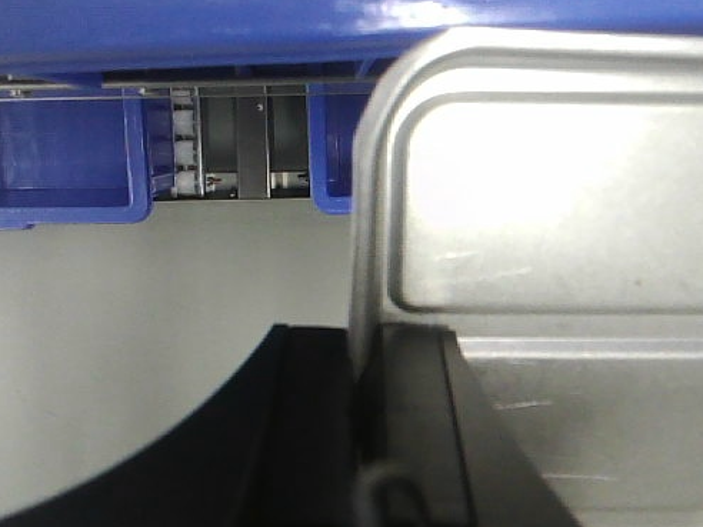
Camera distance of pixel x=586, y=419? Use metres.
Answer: Roughly 0.141 metres.
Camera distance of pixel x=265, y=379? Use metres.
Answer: Roughly 0.095 metres.
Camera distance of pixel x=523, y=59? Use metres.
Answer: Roughly 0.108 metres.
